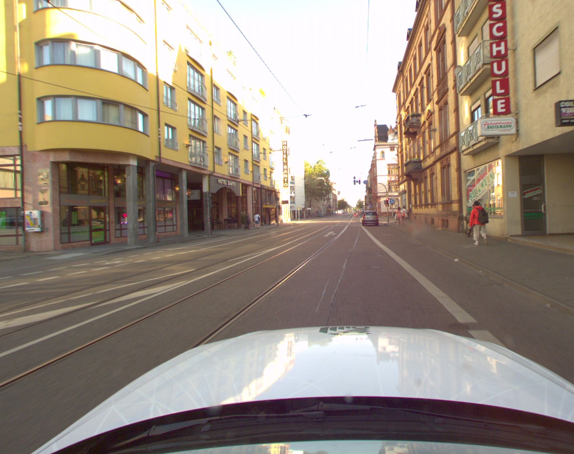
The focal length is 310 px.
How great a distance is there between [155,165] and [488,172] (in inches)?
737

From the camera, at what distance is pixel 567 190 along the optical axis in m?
9.77

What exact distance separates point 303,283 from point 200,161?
66.2ft

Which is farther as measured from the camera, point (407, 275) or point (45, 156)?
point (45, 156)

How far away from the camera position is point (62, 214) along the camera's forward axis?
59.6 ft

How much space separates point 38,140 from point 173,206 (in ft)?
35.1

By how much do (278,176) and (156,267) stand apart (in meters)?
38.6

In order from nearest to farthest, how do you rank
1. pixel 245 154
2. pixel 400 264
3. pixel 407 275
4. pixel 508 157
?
pixel 407 275
pixel 400 264
pixel 508 157
pixel 245 154

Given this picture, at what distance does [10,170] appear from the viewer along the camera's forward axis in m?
21.5

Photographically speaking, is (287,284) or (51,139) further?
(51,139)

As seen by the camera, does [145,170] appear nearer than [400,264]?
No

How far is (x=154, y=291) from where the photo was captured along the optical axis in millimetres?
8362

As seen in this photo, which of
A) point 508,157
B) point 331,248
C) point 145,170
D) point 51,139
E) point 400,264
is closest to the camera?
point 400,264

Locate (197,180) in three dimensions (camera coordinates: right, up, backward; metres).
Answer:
(-8.08, 4.34, -30.80)

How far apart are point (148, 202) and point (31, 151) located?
7.44 meters

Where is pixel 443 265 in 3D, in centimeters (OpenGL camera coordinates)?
(453, -109, -826)

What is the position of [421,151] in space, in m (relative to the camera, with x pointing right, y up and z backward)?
(11.41, 6.30, -24.17)

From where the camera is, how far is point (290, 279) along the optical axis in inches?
315

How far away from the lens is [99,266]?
14617mm

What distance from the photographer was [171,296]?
297 inches

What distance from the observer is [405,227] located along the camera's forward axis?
22.3 metres

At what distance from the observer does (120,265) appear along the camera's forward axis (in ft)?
46.1

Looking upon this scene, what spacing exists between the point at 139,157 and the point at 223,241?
7.41 meters
